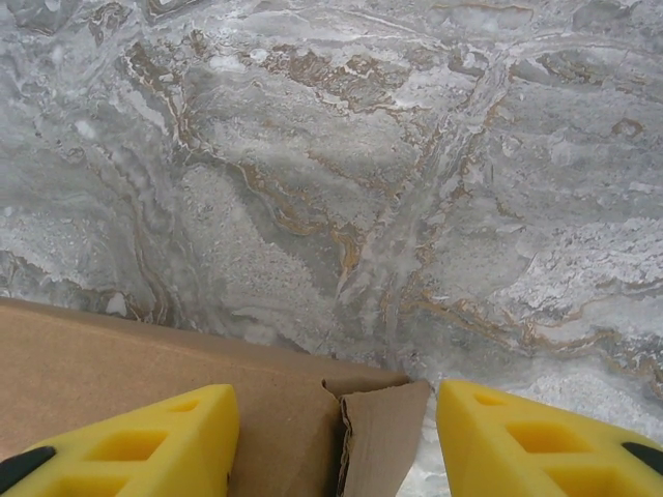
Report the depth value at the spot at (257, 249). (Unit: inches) 11.6 in
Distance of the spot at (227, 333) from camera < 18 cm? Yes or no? No
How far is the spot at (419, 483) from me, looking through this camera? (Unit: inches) 9.0 in
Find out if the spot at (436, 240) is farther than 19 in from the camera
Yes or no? No
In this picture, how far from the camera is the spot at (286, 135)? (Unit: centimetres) 30.7 cm
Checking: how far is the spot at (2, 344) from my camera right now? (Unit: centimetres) 13.3 cm
